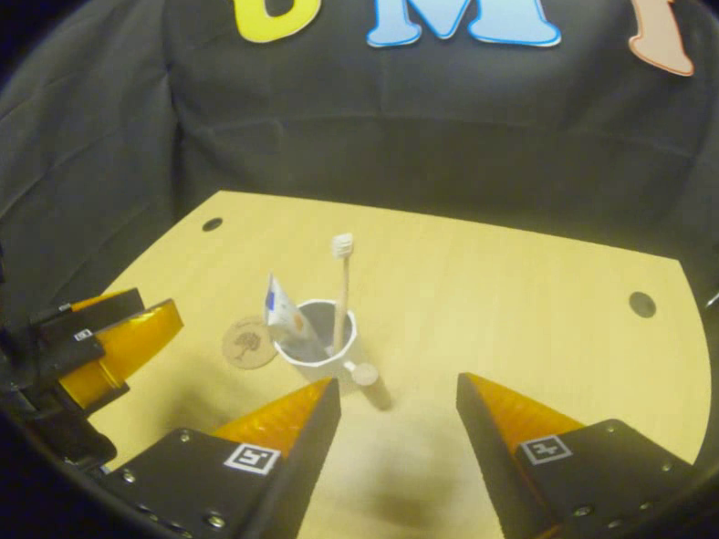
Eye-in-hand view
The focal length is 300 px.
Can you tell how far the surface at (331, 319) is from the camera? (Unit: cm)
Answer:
29.8 cm
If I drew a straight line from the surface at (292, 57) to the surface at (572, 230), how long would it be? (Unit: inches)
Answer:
29.3 in
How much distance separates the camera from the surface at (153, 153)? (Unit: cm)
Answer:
85.6 cm
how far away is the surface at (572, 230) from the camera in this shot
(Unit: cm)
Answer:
45.8 cm
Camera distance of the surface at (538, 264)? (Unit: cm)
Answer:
39.8 cm
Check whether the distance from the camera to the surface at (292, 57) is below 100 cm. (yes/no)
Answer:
Yes
